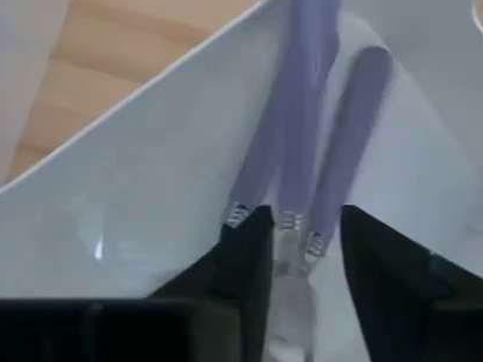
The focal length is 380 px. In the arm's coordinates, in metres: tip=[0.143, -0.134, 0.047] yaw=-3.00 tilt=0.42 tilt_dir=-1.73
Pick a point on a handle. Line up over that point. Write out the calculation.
Handle: pixel (312, 11)
Where the gripper would land: (283, 201)
Error right in the image ≈ 0.013 m
Error up in the image ≈ 0.084 m
Image right, in the arm's axes = (cos(yaw), sin(yaw)) = (cos(-3.00), sin(-3.00)) = (-0.990, -0.141)
Image up, in the arm's axes = (-sin(yaw), cos(yaw)) = (0.141, -0.990)
Move = error right × image right + error up × image up = 0.013 × (-0.990, -0.141) + 0.084 × (0.141, -0.990) = (-0.001, -0.085) m
Goal = tip + move = (0.143, -0.134) + (-0.001, -0.085) = (0.142, -0.219) m
Length of the move = √((-0.001)² + (-0.085)²) = 0.085 m
Lined up before moving (within 0.02 m)? 0.085 ≥ 0.02, so no
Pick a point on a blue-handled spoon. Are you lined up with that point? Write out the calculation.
Blue-handled spoon: pixel (307, 69)
Where the gripper would land: (283, 201)
Error right in the image ≈ 0.011 m
Error up in the image ≈ 0.057 m
Image right, in the arm's axes = (cos(yaw), sin(yaw)) = (cos(-3.00), sin(-3.00)) = (-0.990, -0.141)
Image up, in the arm's axes = (-sin(yaw), cos(yaw)) = (0.141, -0.990)
Move = error right × image right + error up × image up = 0.011 × (-0.990, -0.141) + 0.057 × (0.141, -0.990) = (-0.003, -0.058) m
Goal = tip + move = (0.143, -0.134) + (-0.003, -0.058) = (0.140, -0.192) m
Length of the move = √((-0.003)² + (-0.058)²) = 0.058 m
Lined up (within 0.02 m)? 0.058 ≥ 0.02, so no
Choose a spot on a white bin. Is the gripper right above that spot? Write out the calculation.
White bin: pixel (138, 175)
Where the gripper would land: (283, 201)
Error right in the image ≈ -0.062 m
Error up in the image ≈ 0.011 m
Image right, in the arm's axes = (cos(yaw), sin(yaw)) = (cos(-3.00), sin(-3.00)) = (-0.990, -0.141)
Image up, in the arm's axes = (-sin(yaw), cos(yaw)) = (0.141, -0.990)
Move = error right × image right + error up × image up = -0.062 × (-0.990, -0.141) + 0.011 × (0.141, -0.990) = (0.063, -0.002) m
Goal = tip + move = (0.143, -0.134) + (0.063, -0.002) = (0.206, -0.136) m
Length of the move = √(0.063² + (-0.002)²) = 0.063 m
Lined up (within 0.02 m)? 0.063 ≥ 0.02, so no
